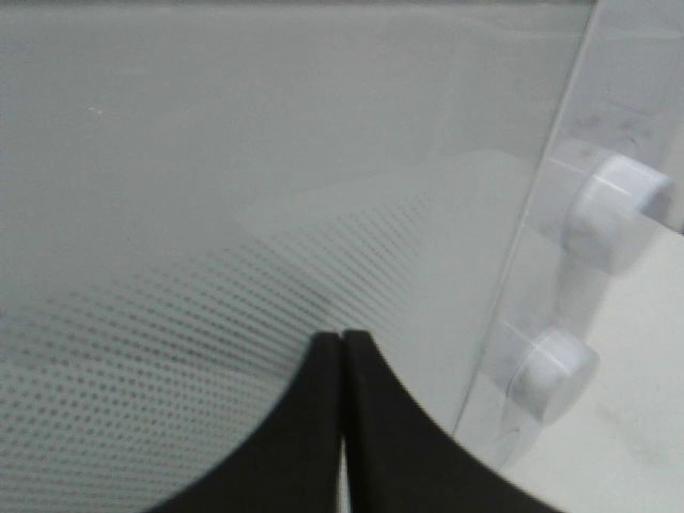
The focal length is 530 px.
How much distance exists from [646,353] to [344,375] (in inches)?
14.73

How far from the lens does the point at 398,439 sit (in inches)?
2.96

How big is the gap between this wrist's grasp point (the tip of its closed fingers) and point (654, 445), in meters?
0.31

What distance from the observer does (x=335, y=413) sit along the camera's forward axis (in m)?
0.09

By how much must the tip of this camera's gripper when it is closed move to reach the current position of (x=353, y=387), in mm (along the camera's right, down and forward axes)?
(2, -5, -28)

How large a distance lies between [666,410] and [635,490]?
6.8 centimetres

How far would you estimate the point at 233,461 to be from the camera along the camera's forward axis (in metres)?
0.07

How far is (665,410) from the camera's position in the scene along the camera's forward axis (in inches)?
13.86

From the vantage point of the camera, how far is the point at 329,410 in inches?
3.33

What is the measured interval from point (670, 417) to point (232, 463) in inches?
14.67

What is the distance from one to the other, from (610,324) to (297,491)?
0.41 meters

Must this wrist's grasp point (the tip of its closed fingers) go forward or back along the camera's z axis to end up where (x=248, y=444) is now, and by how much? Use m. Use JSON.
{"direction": "back", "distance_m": 0.046}

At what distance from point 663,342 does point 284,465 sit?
0.42m

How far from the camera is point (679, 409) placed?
352 millimetres

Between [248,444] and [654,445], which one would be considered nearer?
[248,444]

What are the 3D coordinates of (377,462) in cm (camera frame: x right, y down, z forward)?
(0.5, 3.0, 6.9)

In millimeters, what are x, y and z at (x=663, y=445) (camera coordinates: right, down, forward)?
(202, 132, 332)

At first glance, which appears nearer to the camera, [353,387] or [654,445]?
[353,387]

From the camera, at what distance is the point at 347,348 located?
0.11 meters

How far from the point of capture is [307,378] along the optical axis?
0.09m

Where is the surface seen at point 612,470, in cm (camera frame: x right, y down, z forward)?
(16.4, 14.3, 32.0)

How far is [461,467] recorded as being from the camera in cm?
6.8
